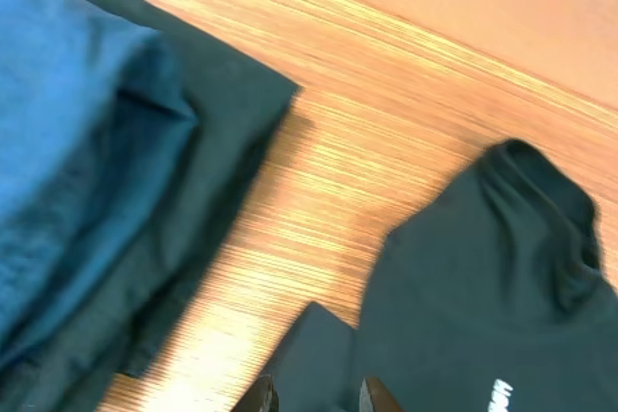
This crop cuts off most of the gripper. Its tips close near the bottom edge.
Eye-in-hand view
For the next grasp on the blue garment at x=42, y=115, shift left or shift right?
The answer is left.

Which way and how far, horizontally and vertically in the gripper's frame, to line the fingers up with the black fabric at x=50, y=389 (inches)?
The gripper should go 4.8 in left and 2.9 in down.

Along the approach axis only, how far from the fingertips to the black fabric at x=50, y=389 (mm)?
Roughly 76 mm.

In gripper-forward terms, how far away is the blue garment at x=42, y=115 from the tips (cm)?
About 10.9 cm, forward only.

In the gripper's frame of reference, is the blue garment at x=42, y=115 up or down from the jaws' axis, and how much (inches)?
Go 1.6 in up.

